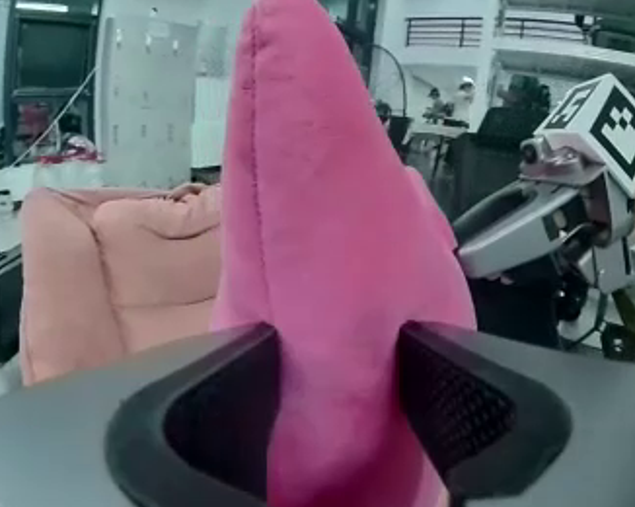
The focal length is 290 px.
- Which is further into the scene, point (238, 246) or point (84, 266)? Use a full sentence.
- Of point (238, 246) and point (84, 266), the one sitting further away is point (84, 266).
- What's the range from the camera to point (495, 45)? Tell me briefly.
- The camera sees point (495, 45) at a depth of 912 mm.
- Please tell me the depth of point (380, 342) as seen from the camera. Tell me briefly.
- Looking through the camera, point (380, 342) is about 100 mm away.
- What's the camera's distance to point (374, 233)? Tell me briefly.
- The distance between the lens and point (374, 233) is 96 mm.
- what's the real distance point (84, 266) to point (495, 45)
Use a full sentence.
- Measured in 3D, the distance from point (84, 266) to point (495, 45) is 1538 mm.
- Estimate the camera's range to point (503, 0). Use a full sentence.
- From where the picture was taken, point (503, 0) is about 1076 mm away.
- depth of point (158, 215)
Use a full sentence.
- The distance from the camera to point (158, 215) comes out to 510 mm.
